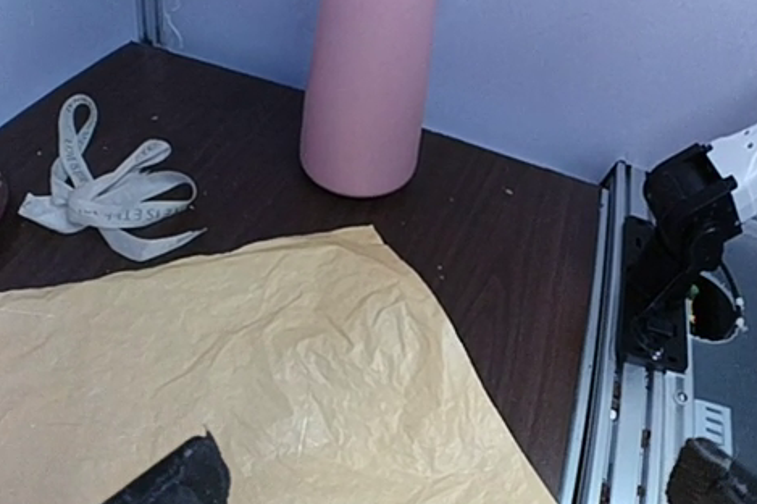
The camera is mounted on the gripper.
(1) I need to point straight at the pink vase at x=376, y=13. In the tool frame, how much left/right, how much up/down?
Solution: 5.7 centimeters left and 4.9 centimeters up
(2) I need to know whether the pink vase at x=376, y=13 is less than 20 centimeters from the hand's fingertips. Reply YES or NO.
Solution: NO
